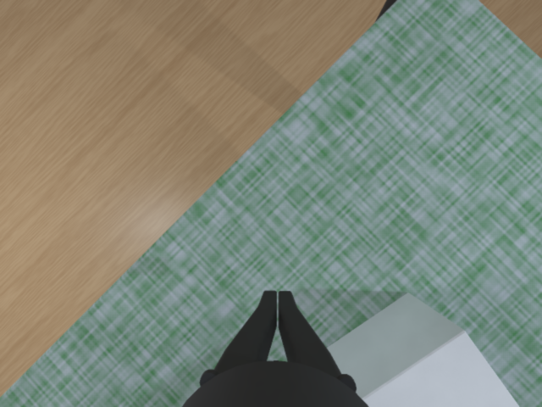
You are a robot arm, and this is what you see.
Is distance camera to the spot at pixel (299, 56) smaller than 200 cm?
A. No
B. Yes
B. Yes
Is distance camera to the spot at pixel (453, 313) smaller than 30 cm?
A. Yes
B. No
A. Yes
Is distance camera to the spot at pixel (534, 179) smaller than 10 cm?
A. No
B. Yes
A. No
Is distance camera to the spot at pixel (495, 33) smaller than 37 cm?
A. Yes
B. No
A. Yes
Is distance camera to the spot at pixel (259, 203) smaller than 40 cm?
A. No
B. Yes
B. Yes
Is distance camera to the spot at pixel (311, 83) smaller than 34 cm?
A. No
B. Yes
A. No
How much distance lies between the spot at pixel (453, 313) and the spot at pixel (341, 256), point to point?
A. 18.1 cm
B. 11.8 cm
B. 11.8 cm
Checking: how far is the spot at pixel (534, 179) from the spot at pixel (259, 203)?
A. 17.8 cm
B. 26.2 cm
B. 26.2 cm
